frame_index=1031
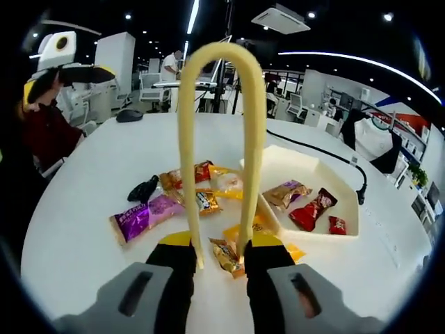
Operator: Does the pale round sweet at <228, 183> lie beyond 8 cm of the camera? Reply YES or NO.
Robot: YES
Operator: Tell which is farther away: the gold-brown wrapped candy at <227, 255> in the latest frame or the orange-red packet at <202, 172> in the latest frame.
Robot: The orange-red packet
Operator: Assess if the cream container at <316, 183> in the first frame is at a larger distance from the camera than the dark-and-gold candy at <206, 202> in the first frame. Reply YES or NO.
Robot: YES
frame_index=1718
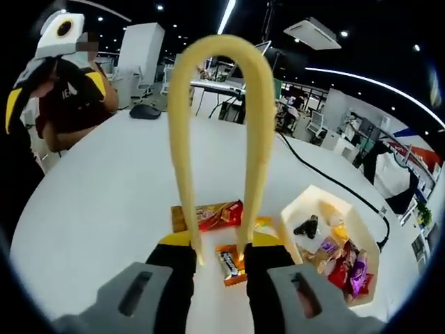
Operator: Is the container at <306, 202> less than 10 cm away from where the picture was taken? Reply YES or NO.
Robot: NO
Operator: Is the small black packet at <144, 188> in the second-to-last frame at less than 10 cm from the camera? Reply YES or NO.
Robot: NO
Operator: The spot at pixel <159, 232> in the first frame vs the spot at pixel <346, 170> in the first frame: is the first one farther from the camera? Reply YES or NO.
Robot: NO
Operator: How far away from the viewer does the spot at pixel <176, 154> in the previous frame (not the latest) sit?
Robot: 25.5 cm
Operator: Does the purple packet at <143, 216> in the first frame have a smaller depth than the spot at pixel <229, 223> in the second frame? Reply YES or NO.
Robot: YES
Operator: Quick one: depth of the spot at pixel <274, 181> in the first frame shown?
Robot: 21.7 cm
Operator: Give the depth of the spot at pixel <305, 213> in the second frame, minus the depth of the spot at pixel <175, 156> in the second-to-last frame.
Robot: -7.3 cm
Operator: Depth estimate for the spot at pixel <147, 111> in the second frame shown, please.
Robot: 35.2 cm
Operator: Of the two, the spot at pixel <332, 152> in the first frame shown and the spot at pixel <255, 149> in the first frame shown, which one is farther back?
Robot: The spot at pixel <332, 152> in the first frame shown
